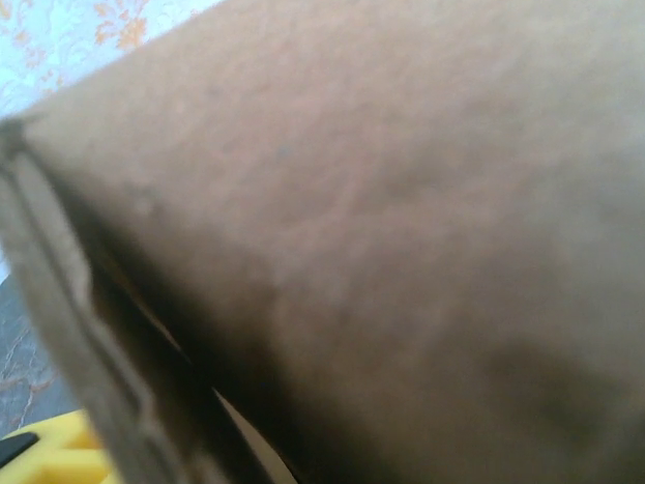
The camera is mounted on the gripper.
[request] Which is closer: pixel (41, 16), pixel (50, 445)?
[reply] pixel (50, 445)
[request] How much is the distance from pixel (78, 30) to pixel (12, 414)?
[reply] around 8.0 inches
[request] I'd like the distance from the camera to pixel (35, 341).
[reply] around 7.1 inches
[request] Kindly provide the distance between pixel (35, 341) and pixel (50, 445).
[reply] around 5.9 inches
[request] How far is pixel (109, 35) from me, looking through this camera?
[reply] around 9.9 inches
[request] What is the depth value of pixel (78, 30)?
[reply] around 9.1 inches
[request] Pixel (9, 17) further away than pixel (12, 414)?
[reply] yes
[request] Measure pixel (109, 35) to pixel (9, 17), straight line.
[reply] around 2.5 inches
